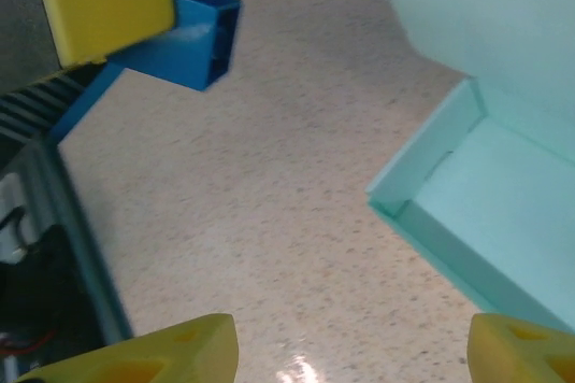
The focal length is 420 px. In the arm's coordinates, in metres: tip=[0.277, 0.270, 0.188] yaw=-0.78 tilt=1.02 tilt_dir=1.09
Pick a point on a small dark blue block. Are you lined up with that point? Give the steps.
Small dark blue block: at (189, 55)
Spot straight below the gripper: (489, 375)
Error right in the picture ≈ -0.059 m
Error up in the picture ≈ 0.098 m
Picture right, in the arm's axes = (cos(yaw), sin(yaw)) = (cos(-0.78), sin(-0.78)) = (0.711, -0.703)
Picture up, in the arm's axes = (-sin(yaw), cos(yaw)) = (0.703, 0.711)
Move = error right · picture right + error up · picture up = -0.059 · (0.711, -0.703) + 0.098 · (0.703, 0.711) = (0.027, 0.111) m
Target = tip + move = (0.277, 0.270) + (0.027, 0.111) = (0.304, 0.381) m
Distance to move = √(0.027² + 0.111²) = 0.114 m
Lined up (within 0.02 m)? 0.114 ≥ 0.02, so no
